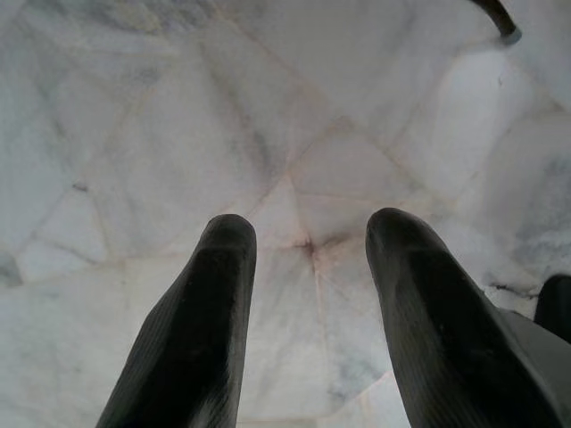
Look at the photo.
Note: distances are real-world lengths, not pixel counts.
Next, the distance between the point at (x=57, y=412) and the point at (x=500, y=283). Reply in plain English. The distance is about 89.0 cm.
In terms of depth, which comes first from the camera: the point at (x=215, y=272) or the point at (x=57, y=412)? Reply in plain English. Going with the point at (x=215, y=272).
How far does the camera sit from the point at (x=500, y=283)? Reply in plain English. I'd say 62.0 cm.
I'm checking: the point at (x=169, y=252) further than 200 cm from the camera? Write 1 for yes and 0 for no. 0
